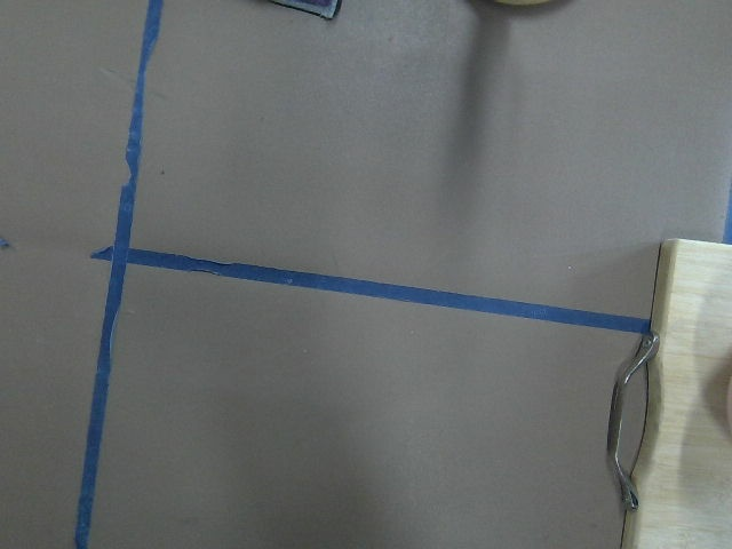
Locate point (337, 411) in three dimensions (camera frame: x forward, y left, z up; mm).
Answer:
(352, 20, -92)

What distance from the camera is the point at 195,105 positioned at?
347mm

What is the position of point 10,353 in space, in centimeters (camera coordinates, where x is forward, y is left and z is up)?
(35.0, 23.6, -5.4)

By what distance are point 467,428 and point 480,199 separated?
0.501 ft

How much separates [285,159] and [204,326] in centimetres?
12.3

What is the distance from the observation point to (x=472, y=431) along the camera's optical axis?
1.159 ft

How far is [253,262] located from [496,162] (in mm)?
174

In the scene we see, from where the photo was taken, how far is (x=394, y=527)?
0.354 m

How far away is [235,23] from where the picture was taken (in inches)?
13.65

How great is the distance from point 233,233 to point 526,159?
0.655ft

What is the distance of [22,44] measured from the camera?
0.346m

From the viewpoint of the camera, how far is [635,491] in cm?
34.5

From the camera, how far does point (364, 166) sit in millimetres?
349

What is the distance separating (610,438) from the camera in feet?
1.161

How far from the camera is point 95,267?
349mm

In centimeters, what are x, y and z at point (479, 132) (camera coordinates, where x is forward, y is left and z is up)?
(34.9, -7.4, 9.3)

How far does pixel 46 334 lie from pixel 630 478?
0.400m

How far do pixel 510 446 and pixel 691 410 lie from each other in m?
0.117
